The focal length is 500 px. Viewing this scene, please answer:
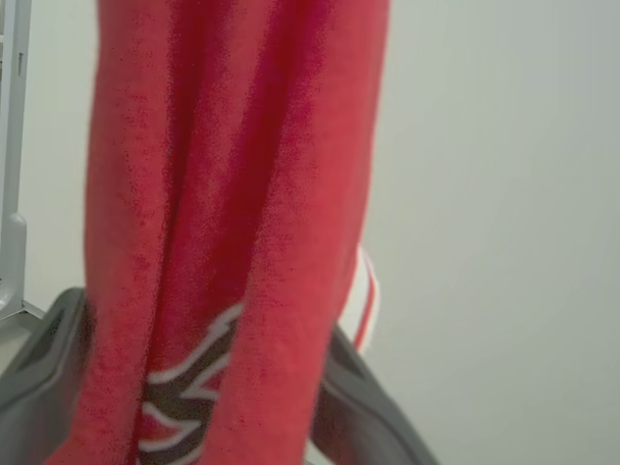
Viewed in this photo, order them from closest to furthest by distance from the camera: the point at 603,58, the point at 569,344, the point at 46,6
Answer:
the point at 603,58 < the point at 569,344 < the point at 46,6

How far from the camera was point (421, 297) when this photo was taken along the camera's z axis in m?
0.620

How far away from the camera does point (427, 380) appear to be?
0.640 meters

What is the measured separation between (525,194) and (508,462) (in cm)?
31.9

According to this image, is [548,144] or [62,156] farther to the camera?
[62,156]

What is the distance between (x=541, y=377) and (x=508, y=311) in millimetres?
84

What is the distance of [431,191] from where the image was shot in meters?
0.591

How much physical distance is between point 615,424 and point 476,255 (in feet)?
0.761

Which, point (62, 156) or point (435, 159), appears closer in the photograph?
point (435, 159)

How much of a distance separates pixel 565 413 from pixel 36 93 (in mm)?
826

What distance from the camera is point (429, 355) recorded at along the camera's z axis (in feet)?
2.074

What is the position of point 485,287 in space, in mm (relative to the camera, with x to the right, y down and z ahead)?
(187, 61, 596)

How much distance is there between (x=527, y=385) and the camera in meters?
0.606

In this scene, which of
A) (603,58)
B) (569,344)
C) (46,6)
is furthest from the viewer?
(46,6)

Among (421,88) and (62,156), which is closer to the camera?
(421,88)

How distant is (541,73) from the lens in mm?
539

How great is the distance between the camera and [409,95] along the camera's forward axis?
57.6cm

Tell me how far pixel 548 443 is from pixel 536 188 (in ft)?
0.955

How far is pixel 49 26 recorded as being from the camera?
69.3 centimetres

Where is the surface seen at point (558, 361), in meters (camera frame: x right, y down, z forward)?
(0.262, 0.140, 0.592)

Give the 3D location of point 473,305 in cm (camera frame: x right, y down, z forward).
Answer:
(17.8, 8.3, 60.5)

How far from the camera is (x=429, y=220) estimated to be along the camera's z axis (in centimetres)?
59.8

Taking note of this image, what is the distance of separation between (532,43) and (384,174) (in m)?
0.179
